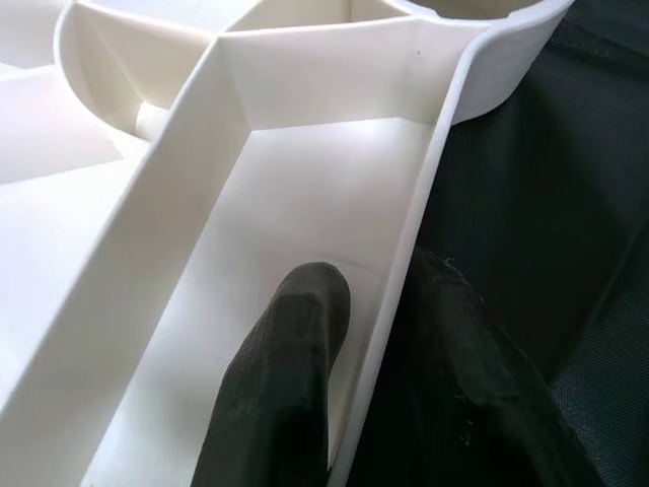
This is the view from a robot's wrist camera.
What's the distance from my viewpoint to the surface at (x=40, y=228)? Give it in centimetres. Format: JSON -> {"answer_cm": 13.4}
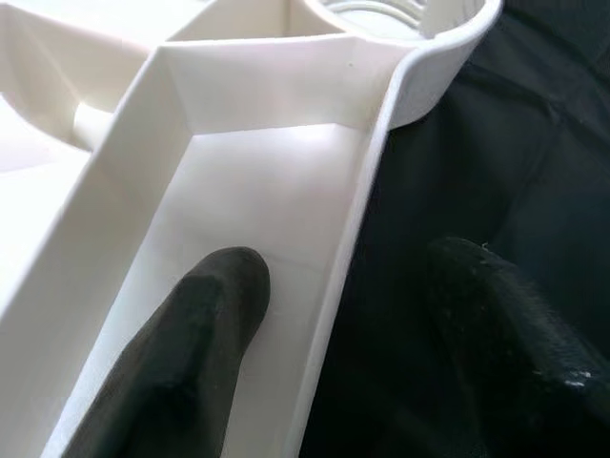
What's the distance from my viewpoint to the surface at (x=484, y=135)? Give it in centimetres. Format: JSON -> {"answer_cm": 14.0}
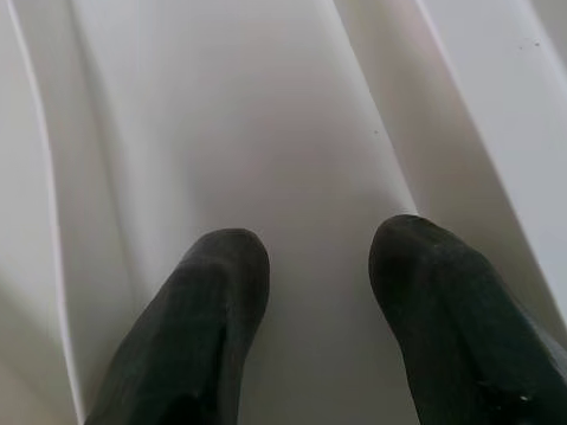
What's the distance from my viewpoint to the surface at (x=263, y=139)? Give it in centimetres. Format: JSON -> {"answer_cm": 11.9}
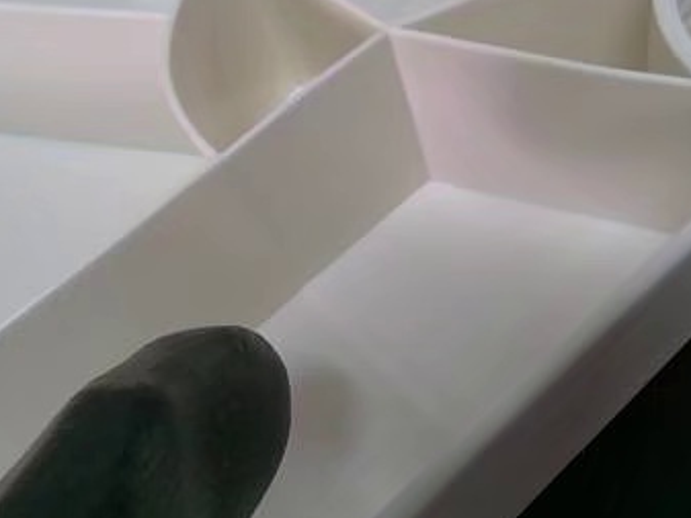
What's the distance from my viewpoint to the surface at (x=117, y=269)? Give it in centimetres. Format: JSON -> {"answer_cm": 12.5}
